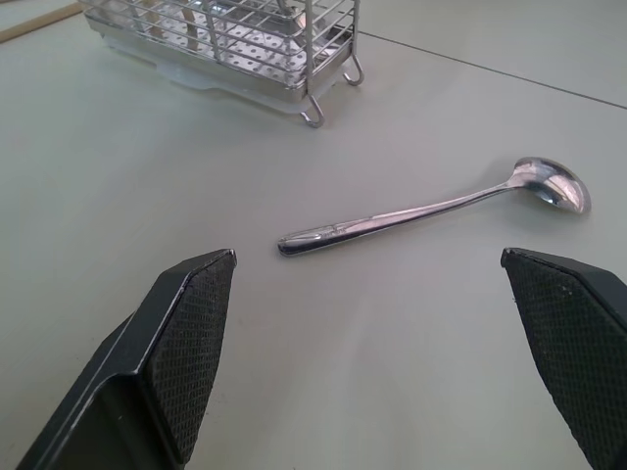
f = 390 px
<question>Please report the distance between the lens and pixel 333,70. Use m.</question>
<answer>I'd say 0.269 m.</answer>
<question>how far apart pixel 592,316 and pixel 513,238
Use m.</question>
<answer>approx 0.136 m</answer>
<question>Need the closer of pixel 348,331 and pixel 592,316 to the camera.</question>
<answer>Pixel 592,316.</answer>
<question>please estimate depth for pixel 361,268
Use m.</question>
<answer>0.185 m.</answer>
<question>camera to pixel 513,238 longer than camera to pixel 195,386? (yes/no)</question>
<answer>yes</answer>
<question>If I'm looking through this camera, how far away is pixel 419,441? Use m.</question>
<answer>Maybe 0.136 m.</answer>
